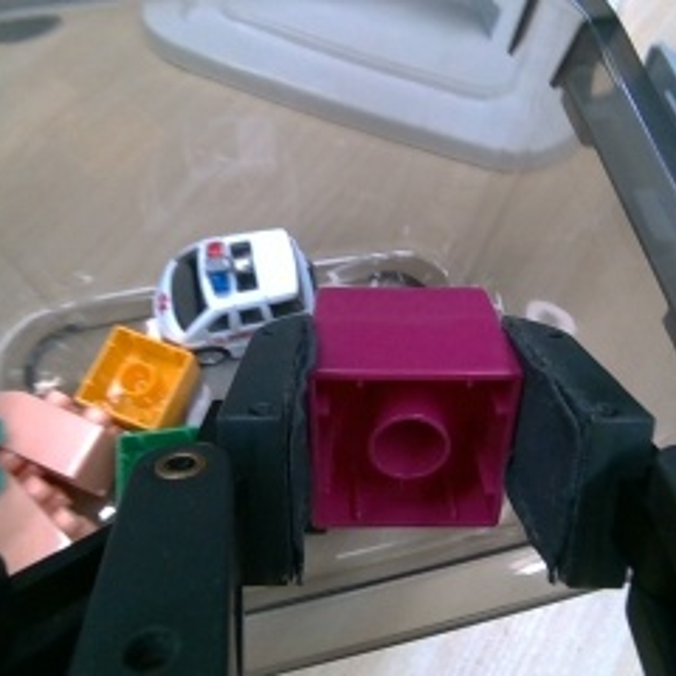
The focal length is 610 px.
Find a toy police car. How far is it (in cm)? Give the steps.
Pixel: (235, 288)
Opposite edges: (160, 332), (300, 248)
Size in the image = sqrt((300 - 160)**2 + (332 - 248)**2) = 163 px
Real size ~ 6.2 cm
Depth = focal length * real size / size in the image = 610 * 6.2 / 163 = 23.2 cm
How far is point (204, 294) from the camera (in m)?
0.221
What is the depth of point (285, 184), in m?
0.292
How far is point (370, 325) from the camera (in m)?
0.114
